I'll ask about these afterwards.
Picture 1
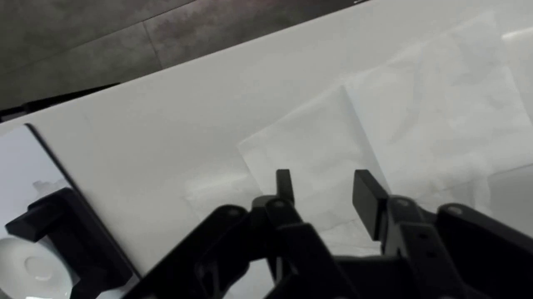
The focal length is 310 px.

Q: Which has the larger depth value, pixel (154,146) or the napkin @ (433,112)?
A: pixel (154,146)
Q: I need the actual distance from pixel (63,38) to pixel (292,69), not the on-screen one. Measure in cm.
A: 139.0 cm
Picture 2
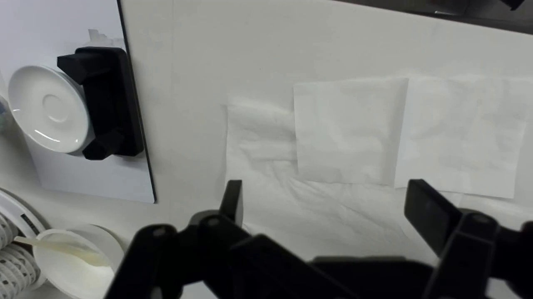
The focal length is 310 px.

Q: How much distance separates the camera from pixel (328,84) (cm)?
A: 33.1 cm
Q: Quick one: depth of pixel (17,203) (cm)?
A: 52.0 cm
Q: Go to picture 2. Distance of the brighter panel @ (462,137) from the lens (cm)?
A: 32.1 cm
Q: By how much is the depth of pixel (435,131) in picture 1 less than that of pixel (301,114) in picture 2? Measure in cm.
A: 8.8 cm
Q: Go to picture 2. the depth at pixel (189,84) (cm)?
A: 36.9 cm
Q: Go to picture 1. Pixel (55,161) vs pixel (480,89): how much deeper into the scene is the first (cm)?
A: 9.8 cm
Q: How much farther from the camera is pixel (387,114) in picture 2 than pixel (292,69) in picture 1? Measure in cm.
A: 6.1 cm
